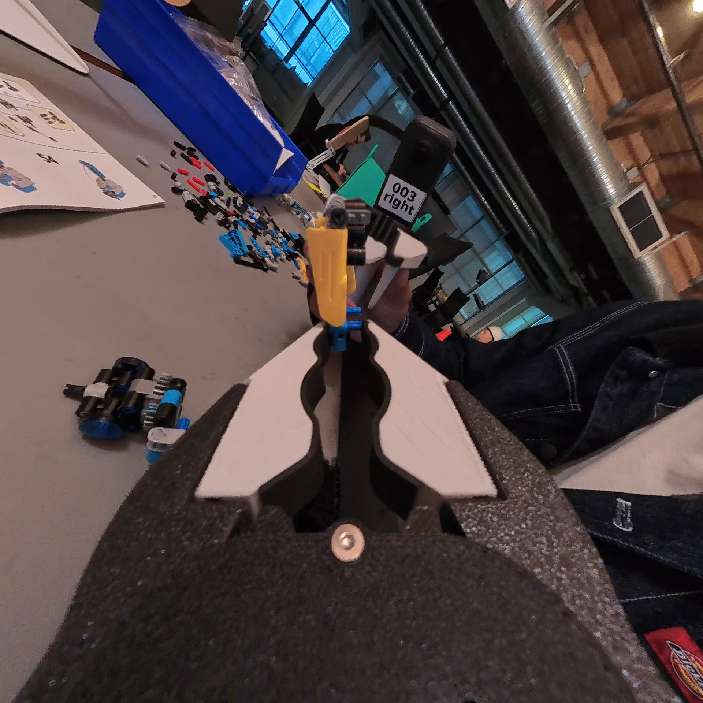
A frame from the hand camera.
**Question:** Which is further into the scene, the spot at pixel x=516, y=135 or the spot at pixel x=349, y=132?
**Answer:** The spot at pixel x=516, y=135.

**Question:** Which is further into the scene, the spot at pixel x=383, y=482 or the spot at pixel x=584, y=48?
**Answer:** The spot at pixel x=584, y=48.

**Question:** Which is further into the scene, the spot at pixel x=40, y=653 or the spot at pixel x=456, y=251?
**Answer:** The spot at pixel x=456, y=251.

**Question:** What depth would a depth sensor at the camera report for the spot at pixel x=440, y=40 (metres)?
**Answer:** 4.1m.

